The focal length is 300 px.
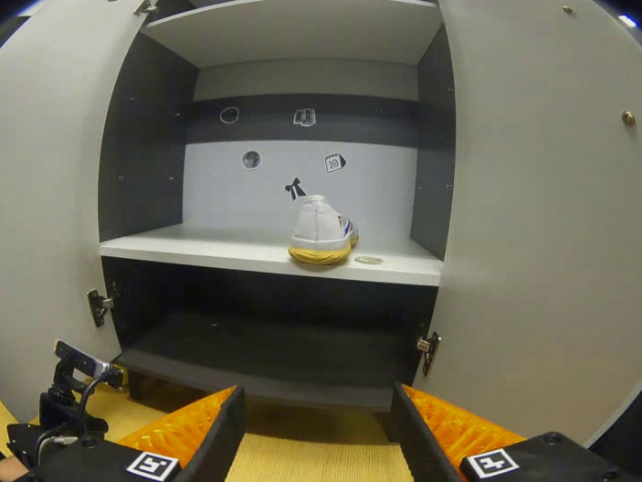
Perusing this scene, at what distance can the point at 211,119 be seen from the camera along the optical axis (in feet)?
1.817

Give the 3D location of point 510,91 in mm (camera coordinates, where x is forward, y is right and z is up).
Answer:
(172, 153, 144)

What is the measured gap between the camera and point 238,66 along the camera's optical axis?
1.749 ft

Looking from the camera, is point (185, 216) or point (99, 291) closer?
point (99, 291)

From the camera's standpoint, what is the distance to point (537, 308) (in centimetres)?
14.5

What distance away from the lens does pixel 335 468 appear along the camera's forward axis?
0.958 feet

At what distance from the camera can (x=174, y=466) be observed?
53 millimetres

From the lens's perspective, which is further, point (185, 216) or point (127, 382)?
point (185, 216)

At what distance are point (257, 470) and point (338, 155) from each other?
2.066 feet

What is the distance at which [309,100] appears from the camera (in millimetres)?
541

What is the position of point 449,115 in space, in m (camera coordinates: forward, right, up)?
(0.342, 0.175, 0.200)

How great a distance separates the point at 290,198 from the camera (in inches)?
22.73

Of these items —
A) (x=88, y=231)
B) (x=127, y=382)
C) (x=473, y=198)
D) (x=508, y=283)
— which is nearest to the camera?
(x=508, y=283)

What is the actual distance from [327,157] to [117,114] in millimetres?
399

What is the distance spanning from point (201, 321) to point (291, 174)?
37.3cm

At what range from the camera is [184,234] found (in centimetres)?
45.7

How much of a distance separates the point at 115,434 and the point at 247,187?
582 mm

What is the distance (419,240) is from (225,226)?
39.0cm

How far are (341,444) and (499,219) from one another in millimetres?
415

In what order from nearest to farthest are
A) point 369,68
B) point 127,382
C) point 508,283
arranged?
point 508,283, point 127,382, point 369,68

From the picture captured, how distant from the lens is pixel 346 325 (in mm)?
555

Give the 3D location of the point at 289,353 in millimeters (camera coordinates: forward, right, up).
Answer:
(435, -50, -204)
